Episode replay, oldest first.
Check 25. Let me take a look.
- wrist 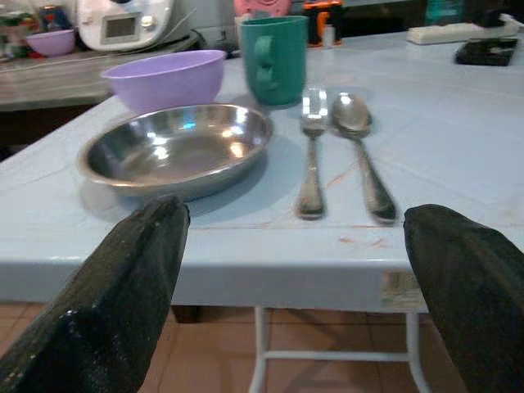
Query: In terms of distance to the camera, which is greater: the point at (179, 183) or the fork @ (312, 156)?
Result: The fork @ (312, 156).
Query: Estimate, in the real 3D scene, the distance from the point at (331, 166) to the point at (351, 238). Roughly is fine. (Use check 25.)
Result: 9 centimeters.
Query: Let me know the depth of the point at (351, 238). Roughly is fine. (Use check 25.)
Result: 20 centimeters.
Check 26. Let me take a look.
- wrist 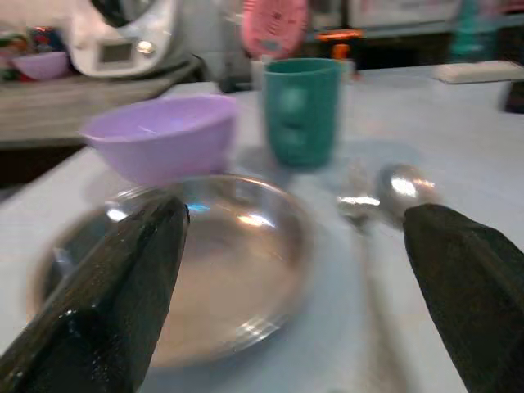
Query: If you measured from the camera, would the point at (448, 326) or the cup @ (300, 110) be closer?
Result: The point at (448, 326).
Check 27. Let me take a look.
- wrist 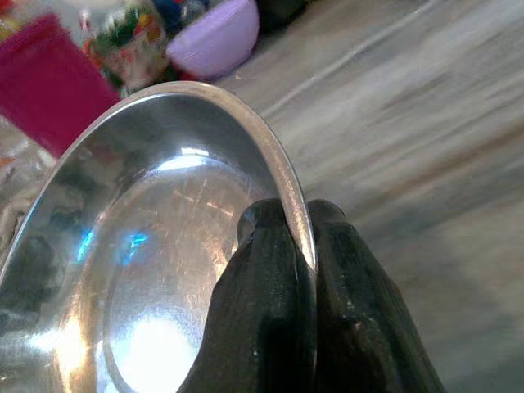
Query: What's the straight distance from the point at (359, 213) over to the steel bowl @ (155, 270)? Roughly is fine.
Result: 10 centimeters.
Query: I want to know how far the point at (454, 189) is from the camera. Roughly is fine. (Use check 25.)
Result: 23 centimeters.
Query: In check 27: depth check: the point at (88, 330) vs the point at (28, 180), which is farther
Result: The point at (28, 180).
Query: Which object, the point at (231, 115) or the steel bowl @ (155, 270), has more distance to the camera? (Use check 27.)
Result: The steel bowl @ (155, 270).
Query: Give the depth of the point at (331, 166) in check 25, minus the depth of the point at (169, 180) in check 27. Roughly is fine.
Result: 12 centimeters.
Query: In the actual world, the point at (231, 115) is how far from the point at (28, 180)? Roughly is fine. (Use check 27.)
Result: 52 centimeters.
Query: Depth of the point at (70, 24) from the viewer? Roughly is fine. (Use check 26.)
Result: 87 centimeters.
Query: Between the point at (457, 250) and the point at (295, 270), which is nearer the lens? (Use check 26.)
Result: The point at (457, 250).
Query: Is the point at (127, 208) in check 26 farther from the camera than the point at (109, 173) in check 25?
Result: No.
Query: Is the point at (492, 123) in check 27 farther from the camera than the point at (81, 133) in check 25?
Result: No.
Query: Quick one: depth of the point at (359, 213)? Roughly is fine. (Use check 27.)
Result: 16 centimeters.
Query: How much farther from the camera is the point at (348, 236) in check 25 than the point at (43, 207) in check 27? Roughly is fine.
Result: 4 centimeters.
